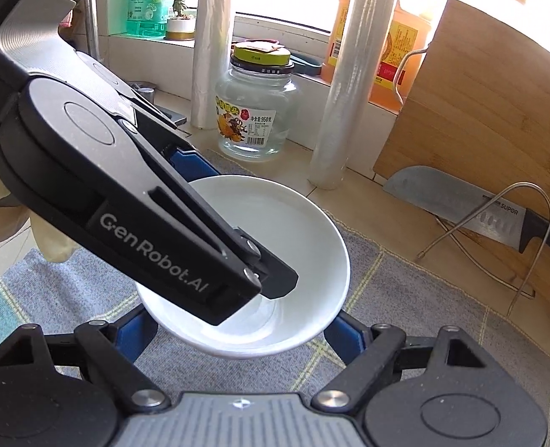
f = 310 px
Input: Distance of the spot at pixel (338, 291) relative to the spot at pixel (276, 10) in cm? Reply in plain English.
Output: The 3D distance between the spot at pixel (276, 10) and the spot at pixel (338, 291) comes to 60.0 cm.
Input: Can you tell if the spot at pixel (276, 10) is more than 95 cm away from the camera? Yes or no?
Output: no
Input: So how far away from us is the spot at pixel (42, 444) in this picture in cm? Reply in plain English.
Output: The camera sees the spot at pixel (42, 444) at a depth of 3.2 cm.
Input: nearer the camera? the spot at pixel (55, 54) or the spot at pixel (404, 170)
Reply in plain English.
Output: Of the spot at pixel (55, 54) and the spot at pixel (404, 170), nearest the camera position is the spot at pixel (55, 54).
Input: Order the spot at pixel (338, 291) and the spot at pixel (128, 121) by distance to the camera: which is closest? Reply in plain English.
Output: Comparing the spot at pixel (338, 291) with the spot at pixel (128, 121), the nearer to the camera is the spot at pixel (128, 121).
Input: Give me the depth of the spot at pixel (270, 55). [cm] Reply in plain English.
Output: The spot at pixel (270, 55) sits 34.1 cm from the camera.
